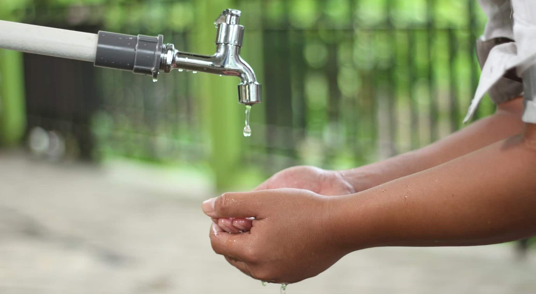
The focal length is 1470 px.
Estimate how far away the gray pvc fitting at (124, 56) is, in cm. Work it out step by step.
Edges: (96, 49), (160, 58)
Real size ≈ 4.9 cm
Size in pixels = sqrt((160 - 96)^2 + (58 - 49)^2) = 65 px
Distance from the camera = focal length * real size / size in pixels = 1470 * 4.9 / 65 = 110.8 cm
